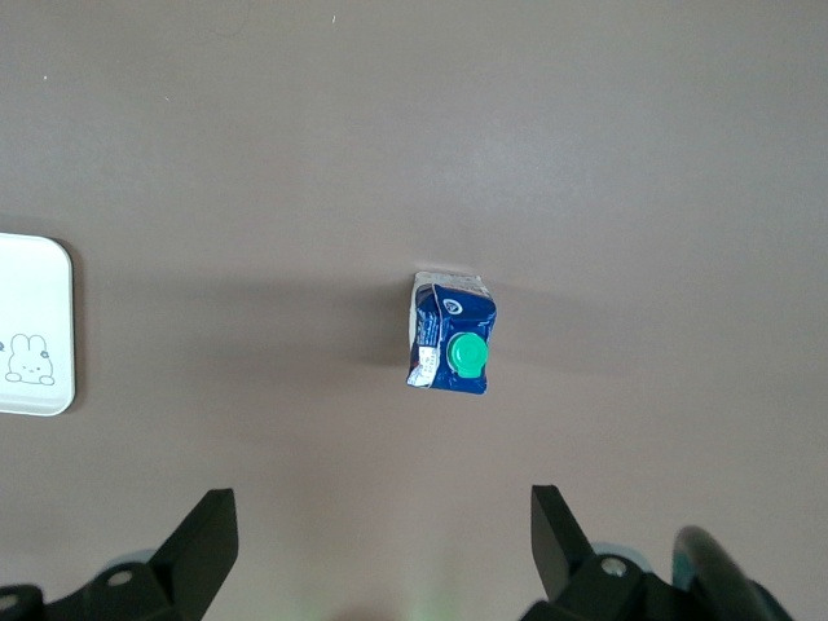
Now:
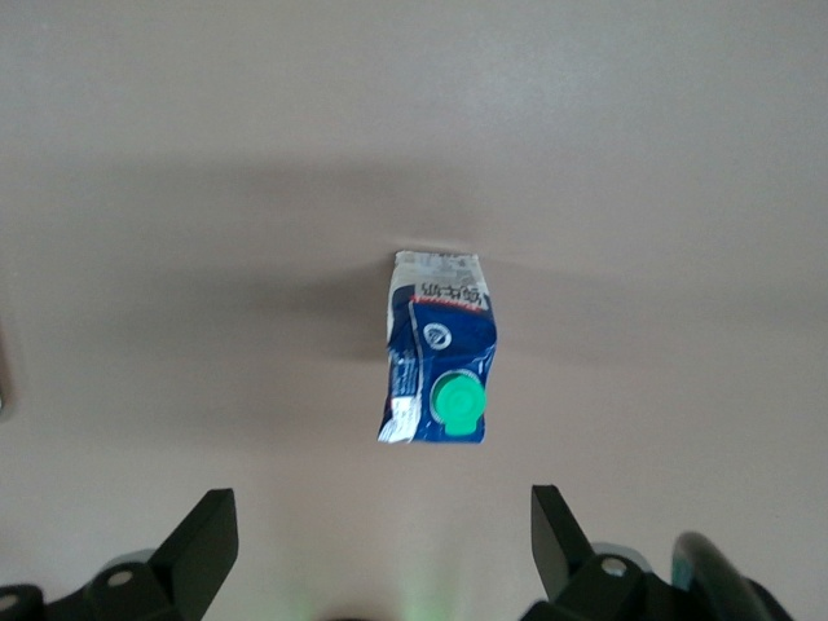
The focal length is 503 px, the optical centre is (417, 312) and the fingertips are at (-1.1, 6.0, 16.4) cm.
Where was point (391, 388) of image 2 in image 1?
[417, 341]
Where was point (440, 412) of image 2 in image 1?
[454, 360]
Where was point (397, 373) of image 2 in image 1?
[424, 327]
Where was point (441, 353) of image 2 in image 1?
[455, 317]
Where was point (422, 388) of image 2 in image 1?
[441, 340]
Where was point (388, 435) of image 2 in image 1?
[415, 378]
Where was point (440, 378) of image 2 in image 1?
[454, 336]
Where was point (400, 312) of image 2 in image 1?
[424, 293]
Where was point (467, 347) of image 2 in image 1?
[474, 314]
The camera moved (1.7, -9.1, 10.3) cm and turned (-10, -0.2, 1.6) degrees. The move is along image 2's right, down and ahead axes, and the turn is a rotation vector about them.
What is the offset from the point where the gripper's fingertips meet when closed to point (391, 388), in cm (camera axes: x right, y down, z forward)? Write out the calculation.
Same point in image 1: (417, 341)
Lens distortion: small
Corrected for the turn = (417, 341) rotated by (10, 0.2, -1.6) degrees = (418, 253)
Parallax in y = 253 - 388 = -135 px
Pixels from centre = 253 - 312 = -59 px
Depth = (focal length * move down - pixels from centre * move ahead) / parallax = (503 * (-9.1) - (-59) * 10.3) / (-135) = (-4577.3 - (-607.7)) / (-135) = -3969.6 / (-135) = 29.4 cm
Right of the camera = (x - centre x) * depth / focal length = (391 - 417) * 29.4 / 503 = -1.5 cm
Down from the camera = (y - centre y) * depth / focal length = (388 - 312) * 29.4 / 503 = 4.4 cm
Offset = (right, down, depth) - fingertips = (-1.5, 4.4, 29.4) - (-1.1, 6.0, 16.4) = (-0.4, -1.6, 13.0) cm
Would the fingertips close on that exact spot? no
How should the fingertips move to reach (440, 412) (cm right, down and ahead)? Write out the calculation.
Same point in image 1: (454, 360)
Lens distortion: small
Corrected for the turn = (454, 360) rotated by (10, 0.2, -1.6) degrees = (456, 271)
Parallax in y = 271 - 412 = -141 px
Pixels from centre = 271 - 312 = -41 px
Depth = (focal length * move down - pixels from centre * move ahead) / parallax = (503 * (-9.1) - (-41) * 10.3) / (-141) = (-4577.3 - (-422.3)) / (-141) = -4155 / (-141) = 29.5 cm
Right of the camera = (x - centre x) * depth / focal length = (440 - 417) * 29.5 / 503 = 1.3 cm
Down from the camera = (y - centre y) * depth / focal length = (412 - 312) * 29.5 / 503 = 5.9 cm
Offset = (right, down, depth) - fingertips = (1.3, 5.9, 29.5) - (-1.1, 6.0, 16.4) = (2.4, -0.1, 13.1) cm
Would the fingertips close on that exact spot? no
